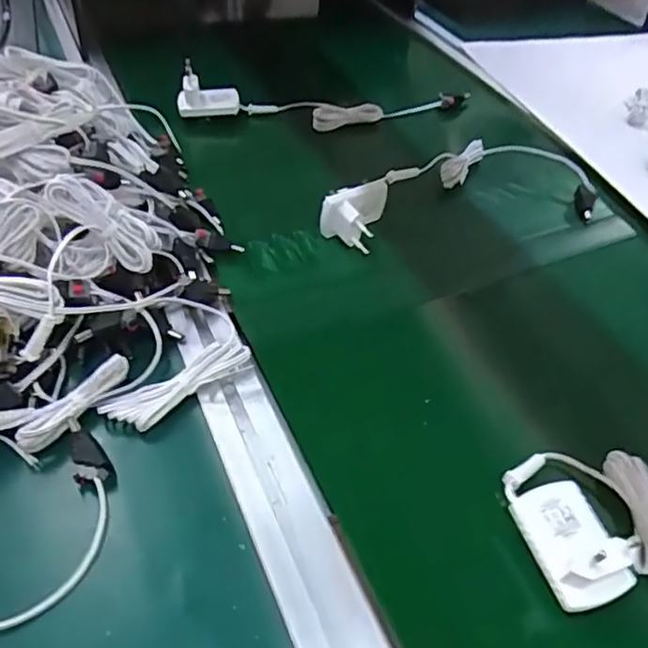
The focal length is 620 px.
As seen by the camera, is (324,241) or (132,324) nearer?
(132,324)

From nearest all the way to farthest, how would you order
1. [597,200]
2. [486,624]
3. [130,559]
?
[130,559] → [486,624] → [597,200]

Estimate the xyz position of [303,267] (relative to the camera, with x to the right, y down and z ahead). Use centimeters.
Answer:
(-1.6, -4.5, 48.5)

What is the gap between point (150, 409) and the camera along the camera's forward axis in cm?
36.7

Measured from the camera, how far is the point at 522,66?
861 mm

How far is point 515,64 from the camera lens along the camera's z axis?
33.61 inches

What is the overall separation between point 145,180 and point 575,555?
40.0 cm

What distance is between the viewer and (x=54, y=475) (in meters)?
0.356

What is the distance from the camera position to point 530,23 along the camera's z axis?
3.165ft

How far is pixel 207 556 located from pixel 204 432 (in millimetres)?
82

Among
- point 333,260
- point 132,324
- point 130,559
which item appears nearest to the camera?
point 130,559

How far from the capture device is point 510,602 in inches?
13.68

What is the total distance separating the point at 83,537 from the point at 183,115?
0.448 meters

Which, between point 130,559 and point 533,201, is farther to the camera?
point 533,201

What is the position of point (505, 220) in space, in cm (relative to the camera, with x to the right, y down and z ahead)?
(16.1, -9.2, 54.7)

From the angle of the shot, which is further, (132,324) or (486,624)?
(132,324)

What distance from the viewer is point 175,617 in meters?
0.297

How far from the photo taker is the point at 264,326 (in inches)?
17.10

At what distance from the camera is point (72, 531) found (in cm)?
32.6

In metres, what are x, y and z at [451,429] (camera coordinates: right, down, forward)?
(0.079, 0.066, 0.384)

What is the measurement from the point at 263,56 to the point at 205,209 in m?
0.652

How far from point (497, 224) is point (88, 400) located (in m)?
0.365

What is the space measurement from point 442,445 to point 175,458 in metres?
0.162
